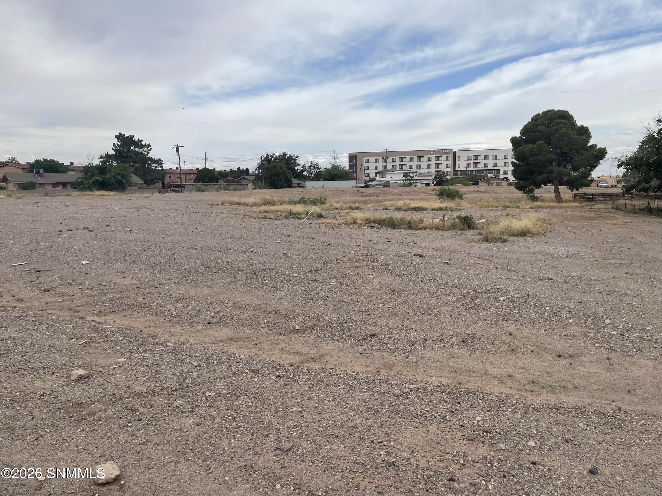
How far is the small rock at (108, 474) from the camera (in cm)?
271.3
